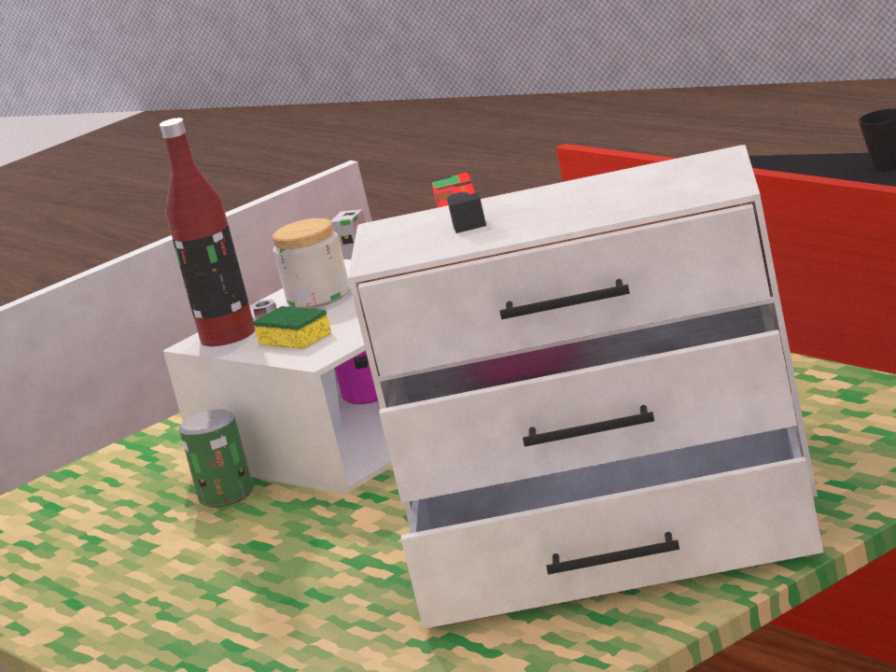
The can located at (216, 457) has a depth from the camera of 3.4 m.
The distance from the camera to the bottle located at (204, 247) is 3.4 m.
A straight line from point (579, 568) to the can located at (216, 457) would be 0.7 m long.
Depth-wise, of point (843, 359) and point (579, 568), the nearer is point (579, 568).
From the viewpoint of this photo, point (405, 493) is 2.9 m away.
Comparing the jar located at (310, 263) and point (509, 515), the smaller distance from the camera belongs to point (509, 515).
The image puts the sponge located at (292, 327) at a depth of 3.4 m.
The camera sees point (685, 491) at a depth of 2.8 m.
